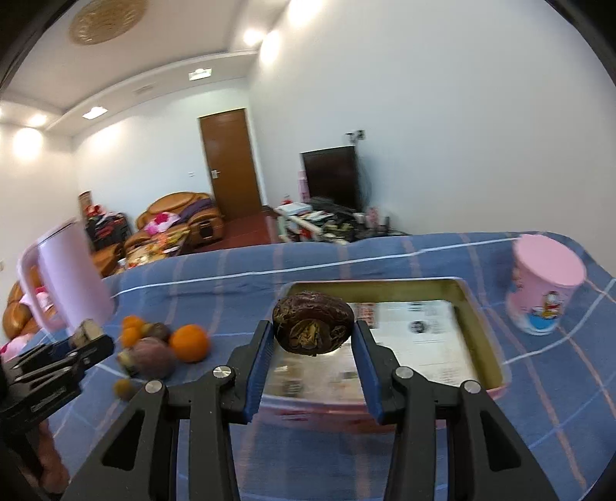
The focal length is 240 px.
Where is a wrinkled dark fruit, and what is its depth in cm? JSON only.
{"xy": [313, 322], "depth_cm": 10.9}
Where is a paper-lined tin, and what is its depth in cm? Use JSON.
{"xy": [481, 331], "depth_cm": 16.4}
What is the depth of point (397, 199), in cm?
133.3
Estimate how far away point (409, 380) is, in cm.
6.8
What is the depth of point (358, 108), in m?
1.32
